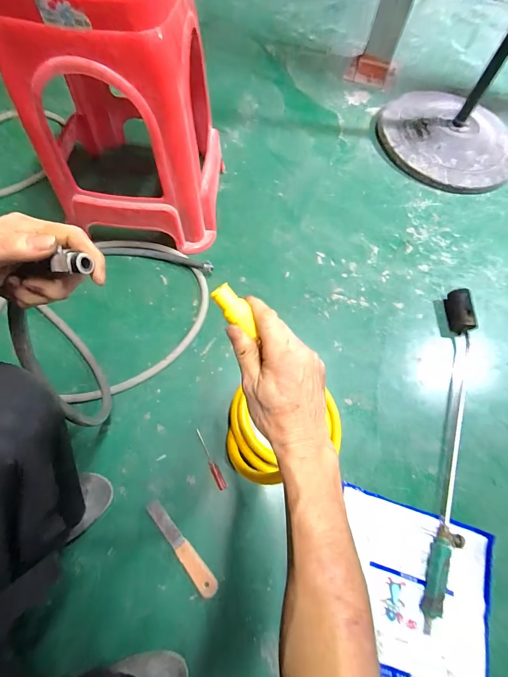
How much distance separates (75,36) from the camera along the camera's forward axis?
452 mm

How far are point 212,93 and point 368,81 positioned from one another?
1.917 feet

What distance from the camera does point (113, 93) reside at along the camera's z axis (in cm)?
81.0

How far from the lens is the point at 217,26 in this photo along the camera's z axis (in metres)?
1.149

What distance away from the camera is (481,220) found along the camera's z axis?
0.927 metres

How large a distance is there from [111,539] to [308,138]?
1173mm

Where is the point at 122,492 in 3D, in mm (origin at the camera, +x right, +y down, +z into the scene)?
(-247, 290, 602)

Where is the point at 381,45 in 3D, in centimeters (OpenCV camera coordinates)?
(41.0, -94.4, 103.1)

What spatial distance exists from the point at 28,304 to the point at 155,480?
449 millimetres

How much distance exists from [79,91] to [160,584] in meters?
1.116

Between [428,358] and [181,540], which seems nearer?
[181,540]

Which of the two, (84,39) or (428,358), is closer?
(84,39)

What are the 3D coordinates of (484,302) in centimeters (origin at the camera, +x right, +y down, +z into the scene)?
(58.8, -9.2, 81.6)

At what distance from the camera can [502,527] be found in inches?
24.34

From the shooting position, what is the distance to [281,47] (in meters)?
1.218

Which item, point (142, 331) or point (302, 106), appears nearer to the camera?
point (142, 331)

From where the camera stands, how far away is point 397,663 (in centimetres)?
51.9

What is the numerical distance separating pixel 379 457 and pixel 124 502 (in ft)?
1.647

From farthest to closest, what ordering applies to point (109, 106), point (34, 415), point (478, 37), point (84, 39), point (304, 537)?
point (478, 37) > point (109, 106) > point (84, 39) > point (34, 415) > point (304, 537)

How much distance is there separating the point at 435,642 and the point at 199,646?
392 mm

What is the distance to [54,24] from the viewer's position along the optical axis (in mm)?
441

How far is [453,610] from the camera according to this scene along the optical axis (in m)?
0.559

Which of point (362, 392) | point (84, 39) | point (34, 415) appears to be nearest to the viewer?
point (34, 415)
